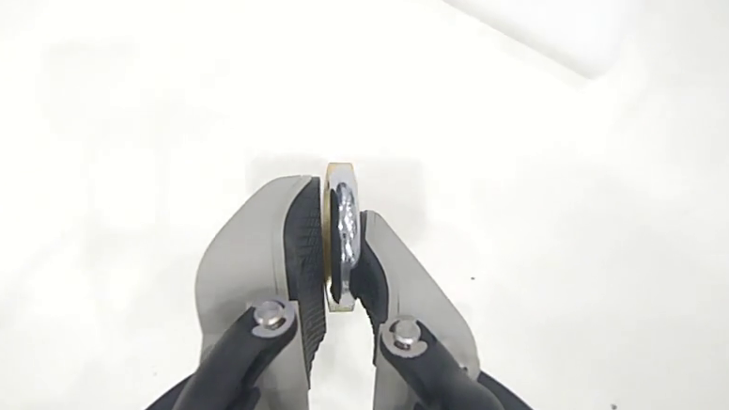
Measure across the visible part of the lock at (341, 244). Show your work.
True size ≈ 3.6 cm
Edges: (341, 163), (341, 311)
Size in the image = 311 − 163 = 148 px
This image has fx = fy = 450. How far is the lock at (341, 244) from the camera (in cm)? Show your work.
Depth = focal length × true size ÷ size in the image = 450 × 3.6 ÷ 148 = 10.9 cm
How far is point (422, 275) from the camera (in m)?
0.096
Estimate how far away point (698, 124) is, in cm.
18.7
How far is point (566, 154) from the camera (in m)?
0.183
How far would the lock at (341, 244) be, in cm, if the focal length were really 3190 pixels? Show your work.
Depth = focal length × true size ÷ size in the image = 3190 × 3.6 ÷ 148 = 77.6 cm
